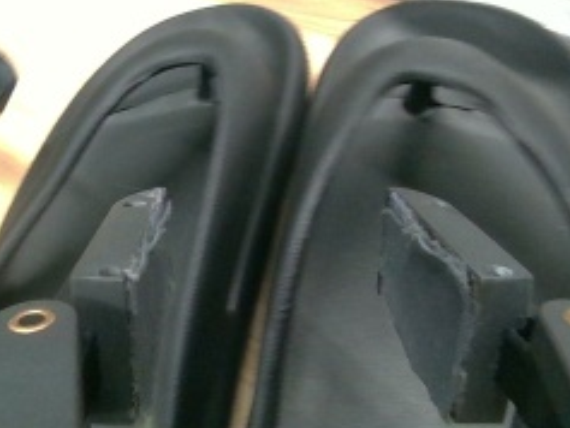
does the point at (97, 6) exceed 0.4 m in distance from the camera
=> No
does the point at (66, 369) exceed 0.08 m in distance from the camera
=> No
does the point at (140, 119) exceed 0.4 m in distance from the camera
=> No
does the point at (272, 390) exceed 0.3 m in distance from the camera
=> No
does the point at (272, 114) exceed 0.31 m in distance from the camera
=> No
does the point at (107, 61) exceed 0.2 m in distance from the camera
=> Yes
